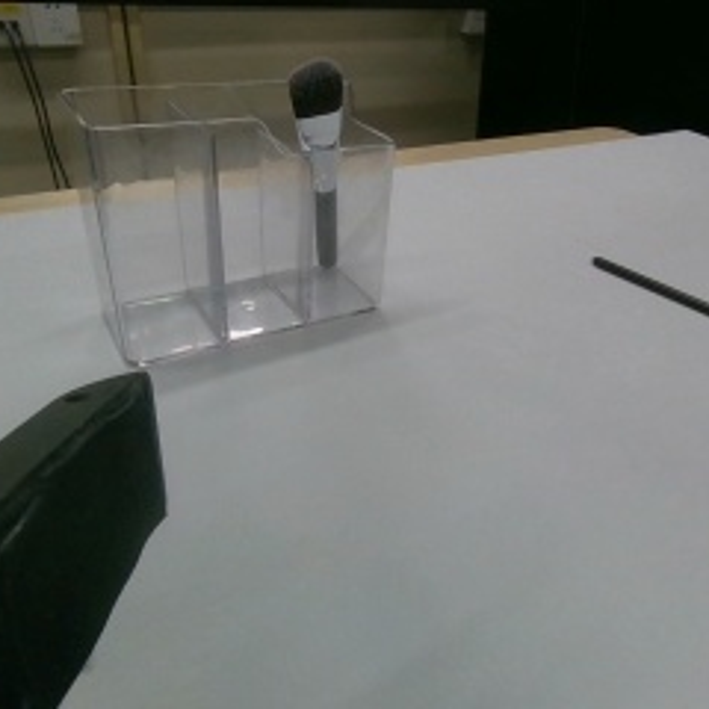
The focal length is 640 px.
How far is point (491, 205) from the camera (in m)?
0.469
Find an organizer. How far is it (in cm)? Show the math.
Location: (199, 196)
Opposite edges: (90, 230), (392, 176)
Size in the image = sqrt((392 - 90)^2 + (230 - 176)^2) = 307 px
Real size: about 12.9 cm
Depth = focal length * real size / size in the image = 640 * 12.9 / 307 = 26.9 cm
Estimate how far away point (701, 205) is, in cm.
50.2
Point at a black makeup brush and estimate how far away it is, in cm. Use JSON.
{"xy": [317, 84], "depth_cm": 23.8}
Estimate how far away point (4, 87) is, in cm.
123.0
